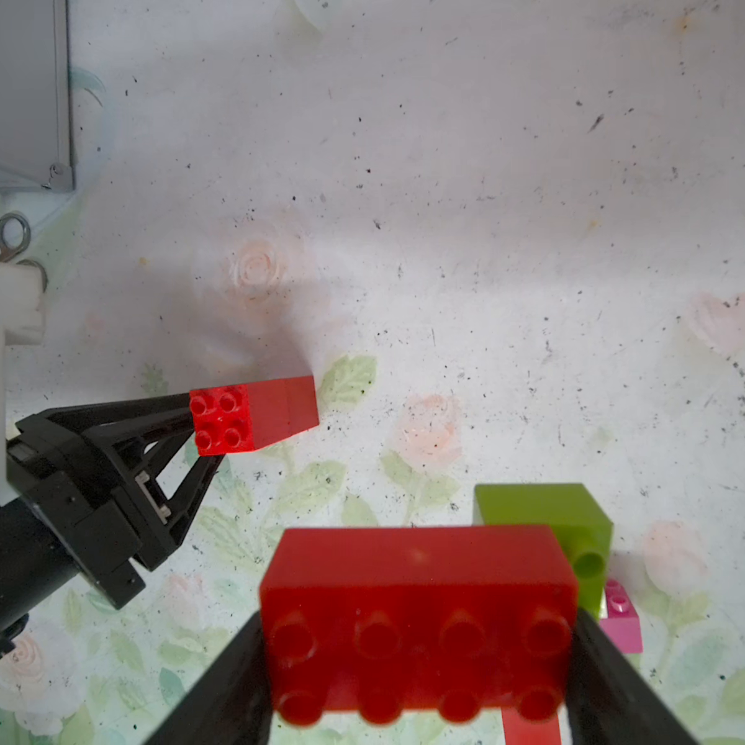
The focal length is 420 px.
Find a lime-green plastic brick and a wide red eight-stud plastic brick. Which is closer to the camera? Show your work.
Lime-green plastic brick: at (562, 505), depth ≈ 11.4 cm
Wide red eight-stud plastic brick: at (408, 616), depth ≈ 8.3 cm
Comparison: 8.3 < 11.4
Closer to the camera: wide red eight-stud plastic brick
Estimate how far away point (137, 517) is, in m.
0.19
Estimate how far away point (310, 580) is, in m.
0.08
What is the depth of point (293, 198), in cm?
27.0
